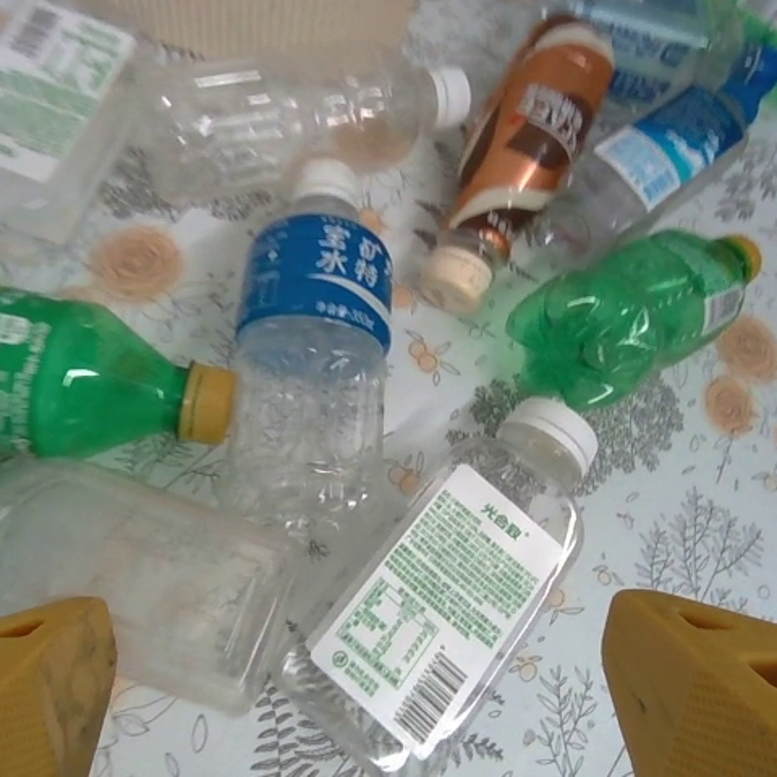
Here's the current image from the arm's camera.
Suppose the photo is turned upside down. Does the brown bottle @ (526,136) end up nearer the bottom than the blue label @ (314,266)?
yes
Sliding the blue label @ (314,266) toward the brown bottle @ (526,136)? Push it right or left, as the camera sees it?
right
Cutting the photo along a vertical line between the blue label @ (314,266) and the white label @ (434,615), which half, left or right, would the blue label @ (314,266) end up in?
left
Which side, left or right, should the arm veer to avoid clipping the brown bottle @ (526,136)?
left
